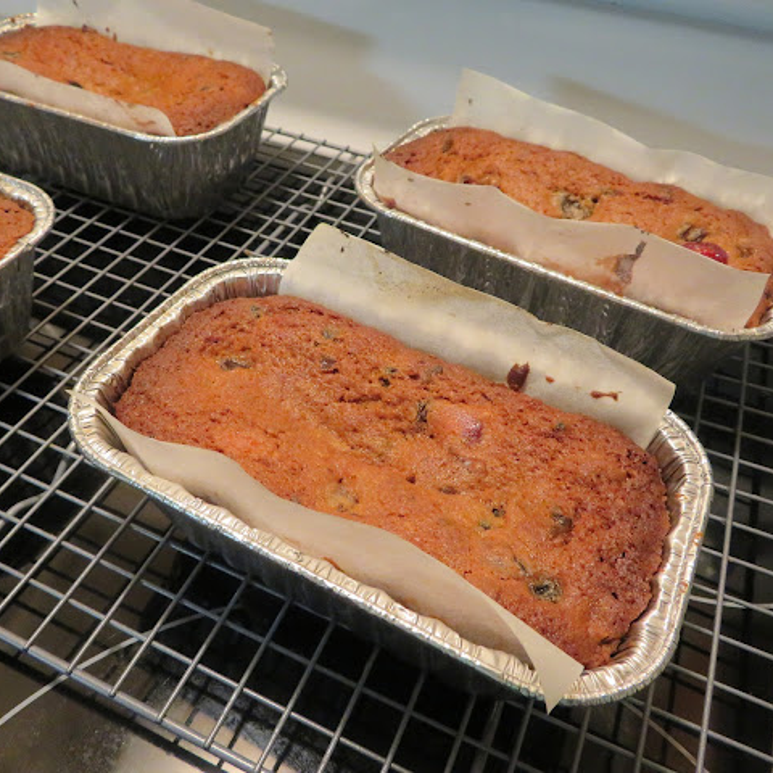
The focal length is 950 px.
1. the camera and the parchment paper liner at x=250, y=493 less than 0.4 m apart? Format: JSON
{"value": true}
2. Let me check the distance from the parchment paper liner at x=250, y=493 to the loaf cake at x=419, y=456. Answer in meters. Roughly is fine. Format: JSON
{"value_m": 0.06}
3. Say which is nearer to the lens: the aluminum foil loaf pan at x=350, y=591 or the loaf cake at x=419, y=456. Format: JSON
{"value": "aluminum foil loaf pan"}
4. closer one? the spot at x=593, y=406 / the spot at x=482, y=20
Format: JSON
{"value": "spot at x=593, y=406"}
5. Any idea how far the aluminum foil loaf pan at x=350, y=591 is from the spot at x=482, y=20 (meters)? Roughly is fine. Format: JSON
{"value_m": 0.29}
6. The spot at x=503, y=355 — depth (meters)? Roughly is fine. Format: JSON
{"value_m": 0.33}
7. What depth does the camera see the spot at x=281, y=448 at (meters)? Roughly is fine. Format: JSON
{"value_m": 0.30}
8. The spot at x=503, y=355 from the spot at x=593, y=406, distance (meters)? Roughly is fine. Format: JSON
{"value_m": 0.04}
